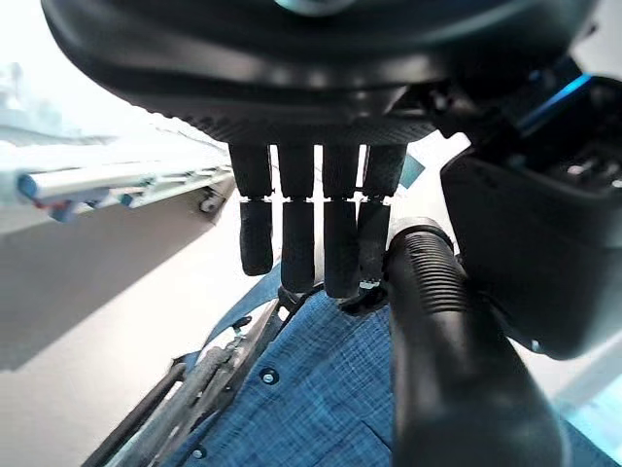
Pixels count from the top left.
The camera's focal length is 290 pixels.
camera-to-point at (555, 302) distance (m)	0.063
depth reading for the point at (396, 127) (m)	0.075
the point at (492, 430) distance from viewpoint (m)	0.062
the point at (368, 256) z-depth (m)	0.121
